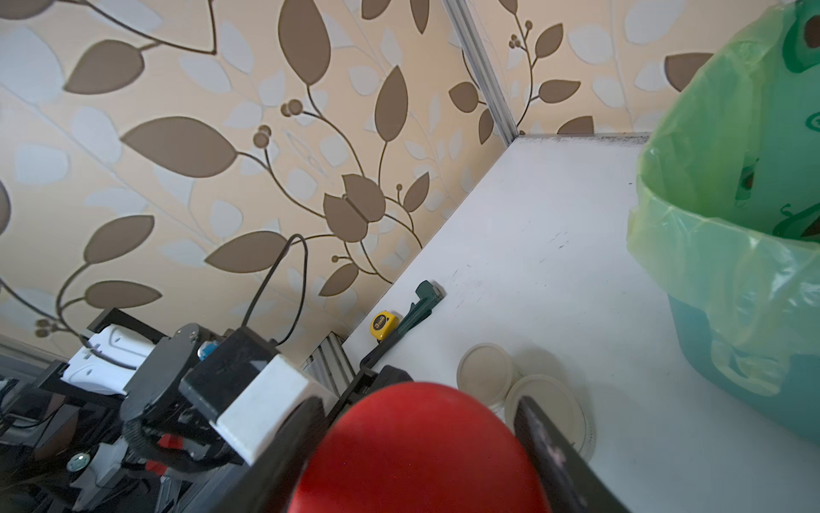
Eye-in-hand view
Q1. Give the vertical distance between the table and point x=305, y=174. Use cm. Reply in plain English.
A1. It's 30.1 cm up.

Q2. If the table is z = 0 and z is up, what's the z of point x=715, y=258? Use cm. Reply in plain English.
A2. It's 24.9 cm up.

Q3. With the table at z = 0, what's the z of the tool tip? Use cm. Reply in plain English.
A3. The drop is 33.9 cm.

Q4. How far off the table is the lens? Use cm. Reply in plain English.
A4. It's 42.4 cm up.

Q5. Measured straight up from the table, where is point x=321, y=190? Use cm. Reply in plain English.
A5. It's 25.5 cm up.

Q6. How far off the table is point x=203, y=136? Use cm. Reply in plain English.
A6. It's 46.3 cm up.

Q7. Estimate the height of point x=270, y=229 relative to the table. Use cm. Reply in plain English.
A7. It's 27.5 cm up.

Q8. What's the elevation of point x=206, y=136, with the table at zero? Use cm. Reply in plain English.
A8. It's 46.0 cm up.

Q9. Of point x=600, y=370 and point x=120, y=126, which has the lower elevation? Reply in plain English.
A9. Point x=600, y=370 is lower.

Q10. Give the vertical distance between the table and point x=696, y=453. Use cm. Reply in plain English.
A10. Its height is 0.0 cm.

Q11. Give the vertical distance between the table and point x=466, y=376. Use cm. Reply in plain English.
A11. Its height is 7.2 cm.

